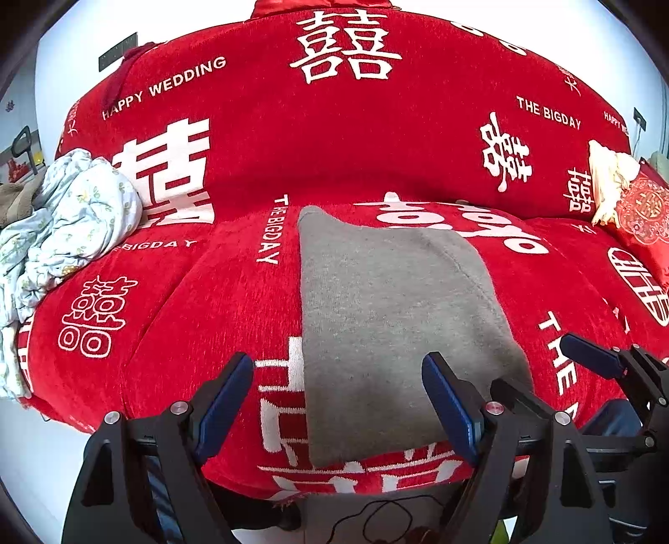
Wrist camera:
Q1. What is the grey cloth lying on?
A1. The red fabric cover with white lettering.

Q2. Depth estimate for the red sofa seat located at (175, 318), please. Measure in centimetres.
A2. Its depth is about 28.4 cm.

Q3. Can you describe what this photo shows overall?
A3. A wide-angle view shows a large piece of furniture covered in red fabric with white Chinese characters and English wedding phrases. A grey piece of cloth lies in the middle, with a bundle of pale patterned fabric on the left and a red cushion on the right. Black gripper arms with blue pads reach in from the bottom.

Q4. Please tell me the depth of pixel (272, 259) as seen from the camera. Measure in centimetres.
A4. About 35.8 cm.

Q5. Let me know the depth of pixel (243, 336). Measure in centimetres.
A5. It's 25.8 cm away.

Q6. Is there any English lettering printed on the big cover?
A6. Yes, there is.

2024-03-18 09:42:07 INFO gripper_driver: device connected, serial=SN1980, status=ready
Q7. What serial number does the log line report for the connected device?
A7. SN1980

